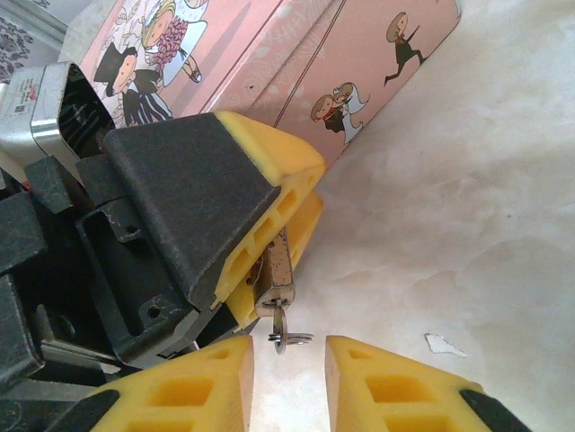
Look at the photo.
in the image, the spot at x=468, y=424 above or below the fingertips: below
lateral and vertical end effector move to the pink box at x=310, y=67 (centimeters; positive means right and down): [0.9, -6.5]
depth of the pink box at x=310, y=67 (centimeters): 14.8
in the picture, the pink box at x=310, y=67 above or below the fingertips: above
